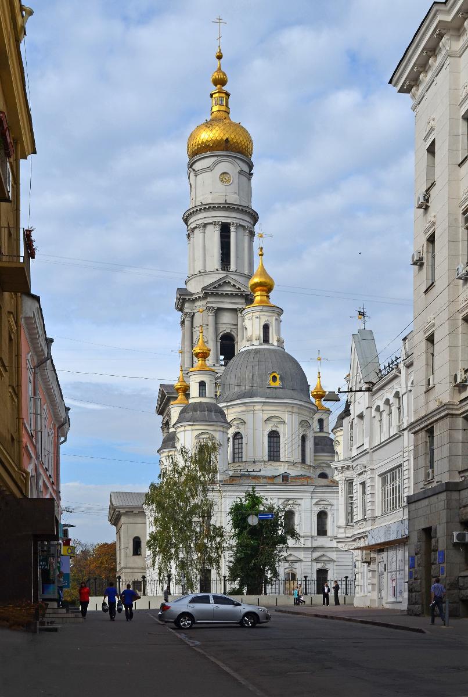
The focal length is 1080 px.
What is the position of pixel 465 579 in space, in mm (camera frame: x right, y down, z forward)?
(6303, 6287, 29328)

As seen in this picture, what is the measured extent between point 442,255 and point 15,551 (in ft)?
51.3

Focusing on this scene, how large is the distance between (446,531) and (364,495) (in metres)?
19.2

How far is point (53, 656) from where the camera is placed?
57.4 ft

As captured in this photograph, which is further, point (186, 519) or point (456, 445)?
point (186, 519)

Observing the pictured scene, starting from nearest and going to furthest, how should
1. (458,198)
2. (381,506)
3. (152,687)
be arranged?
(152,687) < (458,198) < (381,506)

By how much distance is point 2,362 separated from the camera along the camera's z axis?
22859 mm

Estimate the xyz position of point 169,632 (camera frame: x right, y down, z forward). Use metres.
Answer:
(-1.71, 7.49, 28.44)

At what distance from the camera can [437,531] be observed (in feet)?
102

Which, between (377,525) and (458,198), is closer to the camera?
(458,198)

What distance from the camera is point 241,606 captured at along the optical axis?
30.9 metres

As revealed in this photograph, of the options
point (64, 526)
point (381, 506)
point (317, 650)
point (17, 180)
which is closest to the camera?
point (317, 650)

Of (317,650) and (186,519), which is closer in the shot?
(317,650)

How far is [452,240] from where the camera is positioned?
31359mm

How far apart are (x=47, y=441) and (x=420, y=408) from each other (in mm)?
15859

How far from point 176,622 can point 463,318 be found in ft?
39.0

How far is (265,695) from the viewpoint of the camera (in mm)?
12492

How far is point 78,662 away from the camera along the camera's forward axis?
1673 centimetres

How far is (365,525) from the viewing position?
48.3 meters

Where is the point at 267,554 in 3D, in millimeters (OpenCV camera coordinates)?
(2056, 12678, 66312)

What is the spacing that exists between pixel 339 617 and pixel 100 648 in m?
17.1

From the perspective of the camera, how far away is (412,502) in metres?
33.9

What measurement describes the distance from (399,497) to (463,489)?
13.0 m
